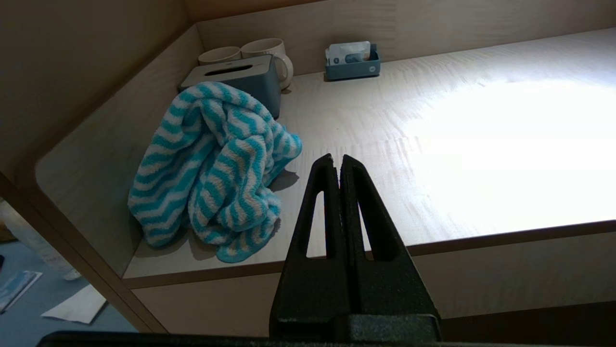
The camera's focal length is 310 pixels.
Determine whether point (121, 139) is positioned farther from the camera than point (70, 223). Yes or no?
Yes

Find the depth of point (23, 90). (in inches) Roughly is fine.
11 in from the camera.

Hey, which is nearer the camera, point (320, 105) or point (223, 171)?
That would be point (223, 171).

Point (227, 51) is how far from the camera? (in inches) Roughly is fine.
26 in.

